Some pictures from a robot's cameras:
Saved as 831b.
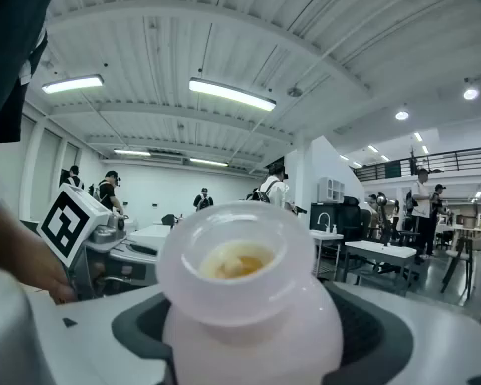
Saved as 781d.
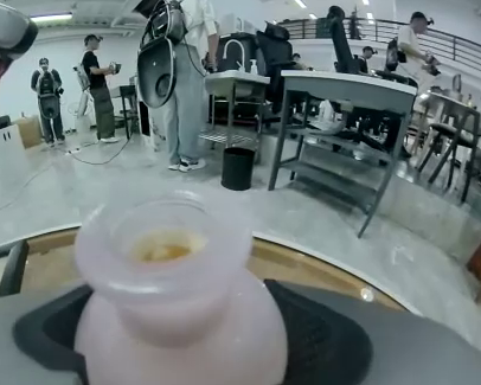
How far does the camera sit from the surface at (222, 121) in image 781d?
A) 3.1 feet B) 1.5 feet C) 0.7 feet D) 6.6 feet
D) 6.6 feet

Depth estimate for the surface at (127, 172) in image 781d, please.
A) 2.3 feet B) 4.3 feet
B) 4.3 feet

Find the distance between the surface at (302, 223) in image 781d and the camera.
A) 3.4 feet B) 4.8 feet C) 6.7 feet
A) 3.4 feet

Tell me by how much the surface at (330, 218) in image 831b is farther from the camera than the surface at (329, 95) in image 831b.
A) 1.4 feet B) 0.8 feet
A) 1.4 feet

